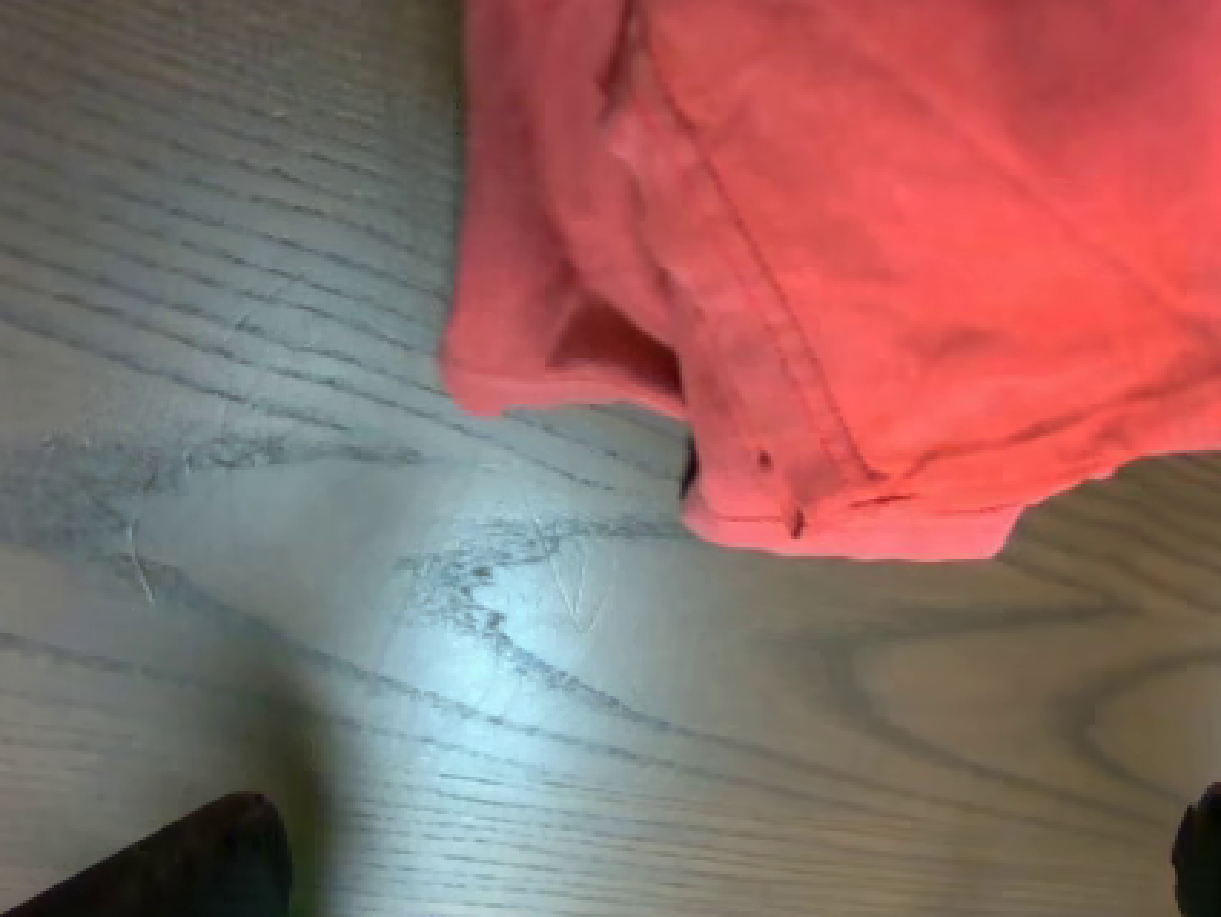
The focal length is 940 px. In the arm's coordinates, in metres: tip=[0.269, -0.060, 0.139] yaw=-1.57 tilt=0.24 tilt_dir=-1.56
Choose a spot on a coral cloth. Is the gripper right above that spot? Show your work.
Coral cloth: pixel (993, 245)
Spot straight below the gripper: (589, 399)
Gap right in the image ≈ 0.081 m
Gap up in the image ≈ 0.037 m
Image right, in the arm's axes = (cos(yaw), sin(yaw)) = (cos(-1.57), sin(-1.57)) = (0.001, -1.000)
Image up, in the arm's axes = (-sin(yaw), cos(yaw)) = (1.000, 0.001)
Move = gap right × image right + gap up × image up = 0.081 × (0.001, -1.000) + 0.037 × (1.000, 0.001) = (0.037, -0.081) m
Goal = tip + move = (0.269, -0.060) + (0.037, -0.081) = (0.306, -0.141) m
Distance to move = √(0.037² + (-0.081)²) = 0.089 m
Lined up (within 0.02 m)? 0.089 ≥ 0.02, so no
